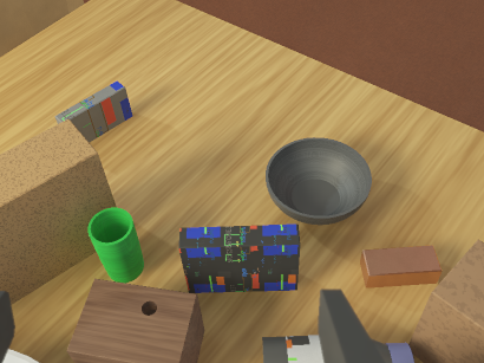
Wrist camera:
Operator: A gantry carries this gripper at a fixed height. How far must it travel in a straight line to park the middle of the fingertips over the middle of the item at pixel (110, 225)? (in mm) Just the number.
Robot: 196
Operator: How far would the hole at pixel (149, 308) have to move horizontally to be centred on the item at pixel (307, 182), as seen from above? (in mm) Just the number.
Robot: 175
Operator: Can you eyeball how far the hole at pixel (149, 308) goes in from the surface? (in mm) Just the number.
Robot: 12
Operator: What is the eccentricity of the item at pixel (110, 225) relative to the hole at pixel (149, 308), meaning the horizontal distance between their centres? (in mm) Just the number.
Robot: 73
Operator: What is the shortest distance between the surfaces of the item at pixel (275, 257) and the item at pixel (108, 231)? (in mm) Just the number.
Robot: 36
